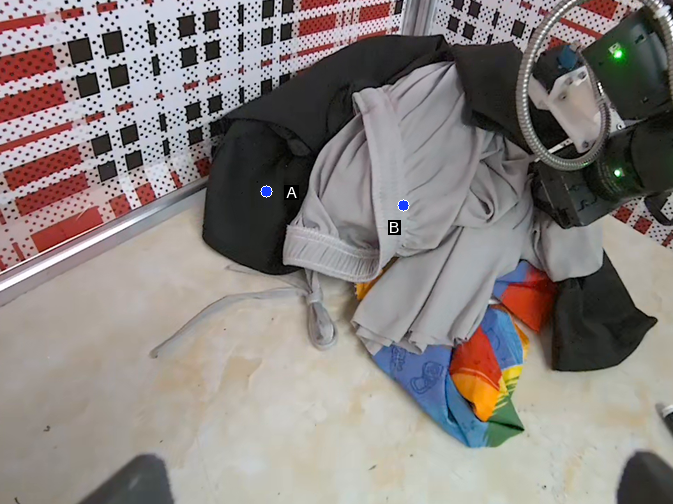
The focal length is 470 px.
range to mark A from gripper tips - 40.1cm
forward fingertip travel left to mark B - 31.8cm
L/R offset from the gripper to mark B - 1.4cm to the right
